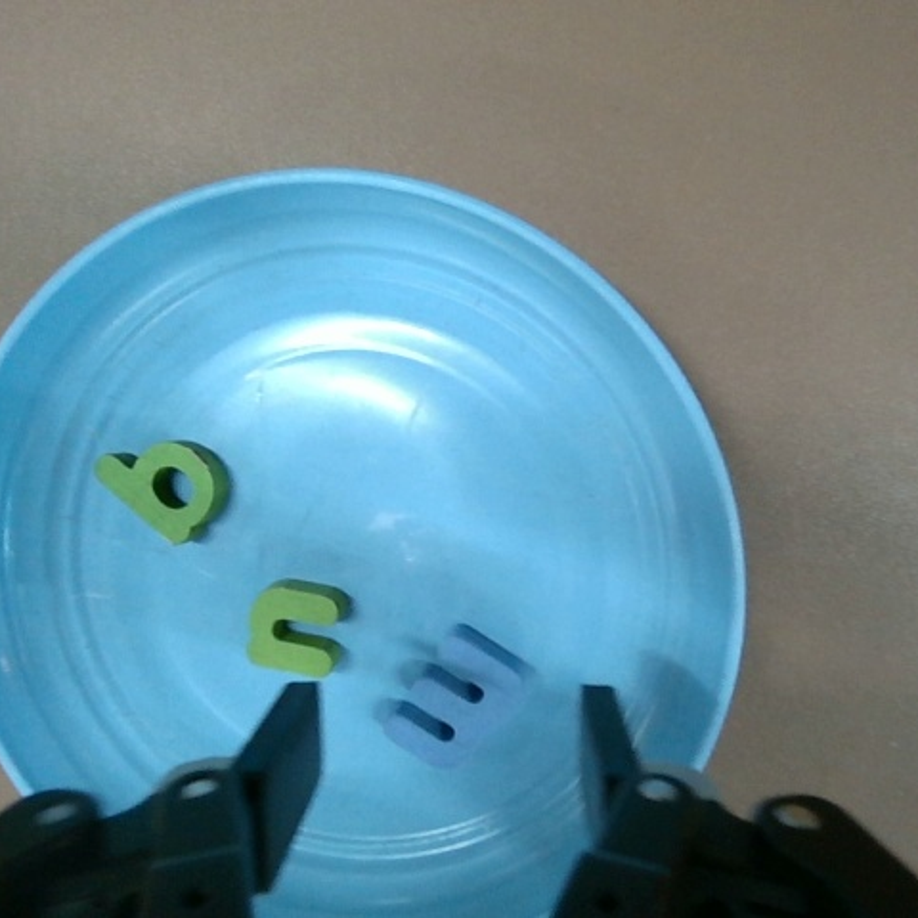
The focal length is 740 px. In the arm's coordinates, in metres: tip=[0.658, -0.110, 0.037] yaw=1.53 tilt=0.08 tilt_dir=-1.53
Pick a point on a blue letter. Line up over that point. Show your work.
Blue letter: pixel (456, 693)
Going straight down, the gripper lands at: (462, 696)
Offset right in the picture ≈ -0.002 m
Offset up in the picture ≈ 0.001 m
Picture right, in the arm's axes = (cos(yaw), sin(yaw)) = (cos(1.53), sin(1.53)) = (0.041, 0.999)
Picture up, in the arm's axes = (-sin(yaw), cos(yaw)) = (-0.999, 0.041)
Move = offset right · picture right + offset up · picture up = -0.002 · (0.041, 0.999) + 0.001 · (-0.999, 0.041) = (-0.001, -0.002) m
Goal = tip + move = (0.658, -0.110) + (-0.001, -0.002) = (0.657, -0.112) m
Distance to move = √((-0.001)² + (-0.002)²) = 0.002 m
Lined up before moving (within 0.02 m)? 0.002 < 0.02, so yes
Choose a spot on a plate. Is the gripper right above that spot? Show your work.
Plate: pixel (450, 326)
Going straight down, the gripper lands at: (462, 696)
Offset right in the picture ≈ -0.001 m
Offset up in the picture ≈ 0.095 m
Picture right, in the arm's axes = (cos(yaw), sin(yaw)) = (cos(1.53), sin(1.53)) = (0.041, 0.999)
Picture up, in the arm's axes = (-sin(yaw), cos(yaw)) = (-0.999, 0.041)
Move = offset right · picture right + offset up · picture up = -0.001 · (0.041, 0.999) + 0.095 · (-0.999, 0.041) = (-0.095, 0.003) m
Goal = tip + move = (0.658, -0.110) + (-0.095, 0.003) = (0.563, -0.107) m
Distance to move = √((-0.095)² + 0.003²) = 0.095 m
Lined up (within 0.02 m)? 0.095 ≥ 0.02, so no
